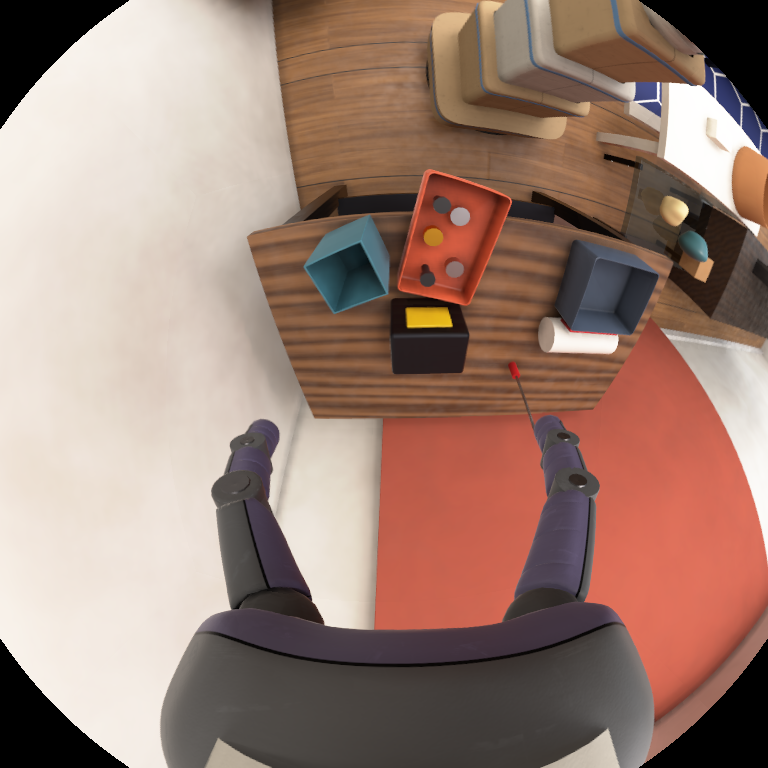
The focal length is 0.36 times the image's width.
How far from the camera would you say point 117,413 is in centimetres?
29.3

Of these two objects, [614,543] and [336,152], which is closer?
[614,543]

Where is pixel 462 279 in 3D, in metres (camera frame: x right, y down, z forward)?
(0.155, -0.206, 0.506)

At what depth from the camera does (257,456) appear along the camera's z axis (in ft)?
0.335

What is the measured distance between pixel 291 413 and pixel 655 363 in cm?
189.9

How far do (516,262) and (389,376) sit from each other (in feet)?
1.372

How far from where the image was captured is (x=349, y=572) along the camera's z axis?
705mm

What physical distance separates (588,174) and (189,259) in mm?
1604

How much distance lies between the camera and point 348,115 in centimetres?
74.1

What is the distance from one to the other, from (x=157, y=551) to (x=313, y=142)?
1.420 metres

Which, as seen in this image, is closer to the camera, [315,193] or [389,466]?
[389,466]

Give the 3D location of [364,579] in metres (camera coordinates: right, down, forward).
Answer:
(-0.059, 0.587, 0.689)

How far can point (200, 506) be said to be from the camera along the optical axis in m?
0.477

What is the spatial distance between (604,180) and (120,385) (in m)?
1.866

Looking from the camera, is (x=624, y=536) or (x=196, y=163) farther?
(x=624, y=536)

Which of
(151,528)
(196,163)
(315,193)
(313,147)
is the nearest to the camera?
(151,528)

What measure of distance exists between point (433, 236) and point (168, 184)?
21.28 inches

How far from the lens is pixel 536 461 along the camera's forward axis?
78.1cm

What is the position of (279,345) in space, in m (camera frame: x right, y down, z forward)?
(-0.379, -0.140, 0.952)

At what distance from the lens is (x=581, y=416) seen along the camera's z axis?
2.858ft

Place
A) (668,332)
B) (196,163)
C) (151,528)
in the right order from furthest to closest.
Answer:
(668,332), (196,163), (151,528)

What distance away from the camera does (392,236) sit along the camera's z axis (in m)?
0.451

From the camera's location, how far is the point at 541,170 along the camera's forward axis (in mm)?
842
